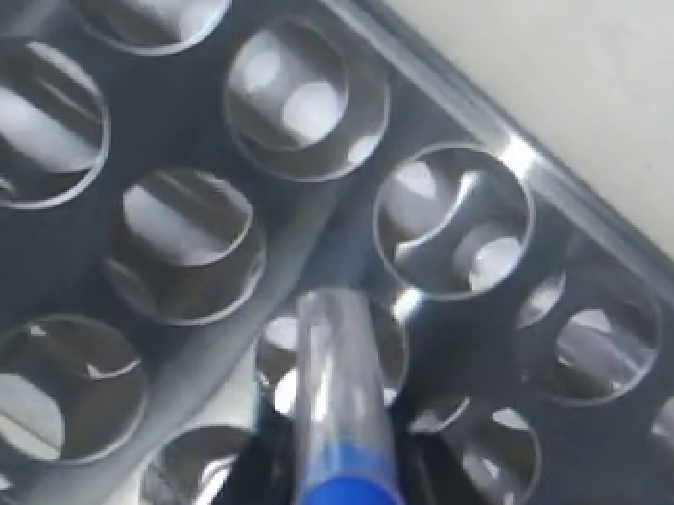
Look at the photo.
Query: Please determine how far apart point (630, 336) and the mid-rack blue-capped tube located at (337, 404) are.
Result: 5.1 centimetres
Query: At what distance from the camera does point (158, 273) appear?
Result: 13.2 centimetres
Query: please estimate depth for the mid-rack blue-capped tube located at (337, 404)
Result: 11.5 centimetres
Query: Find the depth of point (505, 171).
Result: 13.0 centimetres
Query: Point (177, 102) and point (626, 502): distance?
Result: 8.9 centimetres
Query: How far does the camera sit from point (177, 102)?
Result: 12.2 centimetres
